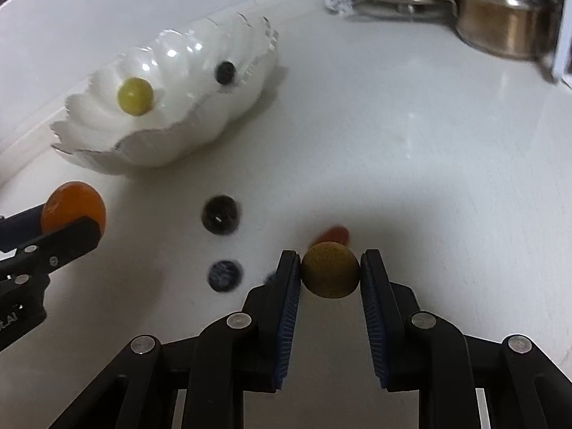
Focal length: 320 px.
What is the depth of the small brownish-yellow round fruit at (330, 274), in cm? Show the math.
Real span ≈ 2.2 cm
Edges: (330, 241), (330, 299)
Apparent span = 299 - 241 = 58 px
Distance from the camera = focal length · real span / apparent span = 320 · 2.2 / 58 = 12.1 cm
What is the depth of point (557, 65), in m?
0.289
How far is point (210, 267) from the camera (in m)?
0.197
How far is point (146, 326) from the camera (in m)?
0.176
